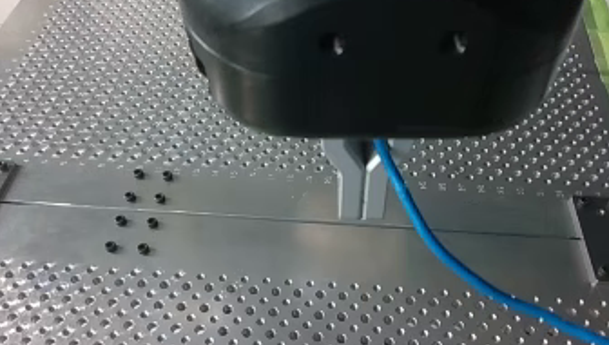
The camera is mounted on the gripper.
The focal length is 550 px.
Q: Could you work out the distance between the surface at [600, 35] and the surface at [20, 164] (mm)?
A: 739
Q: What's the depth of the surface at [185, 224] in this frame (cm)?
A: 54.0
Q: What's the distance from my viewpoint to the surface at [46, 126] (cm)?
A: 62.9
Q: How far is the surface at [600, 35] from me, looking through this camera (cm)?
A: 74.3
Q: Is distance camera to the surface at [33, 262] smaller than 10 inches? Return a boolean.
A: false
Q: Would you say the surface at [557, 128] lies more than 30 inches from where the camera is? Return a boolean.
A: false
